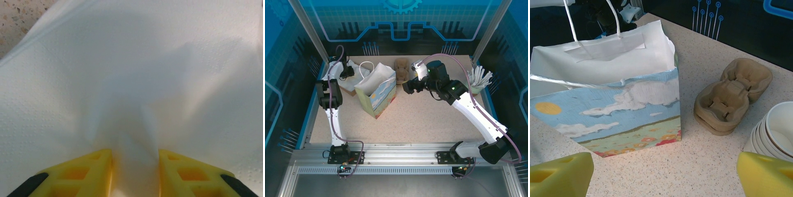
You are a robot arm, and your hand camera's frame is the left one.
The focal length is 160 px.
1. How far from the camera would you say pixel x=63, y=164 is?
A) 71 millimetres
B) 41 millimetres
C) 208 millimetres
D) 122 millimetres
A)
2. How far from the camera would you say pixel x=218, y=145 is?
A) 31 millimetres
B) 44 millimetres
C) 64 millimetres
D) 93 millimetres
D)
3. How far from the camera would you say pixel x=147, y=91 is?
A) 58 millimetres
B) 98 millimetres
B)
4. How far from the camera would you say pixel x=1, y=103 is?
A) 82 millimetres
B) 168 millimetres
A)
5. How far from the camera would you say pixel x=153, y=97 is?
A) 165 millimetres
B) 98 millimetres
B)
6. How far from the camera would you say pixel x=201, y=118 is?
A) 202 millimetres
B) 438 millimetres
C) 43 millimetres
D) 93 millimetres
D)
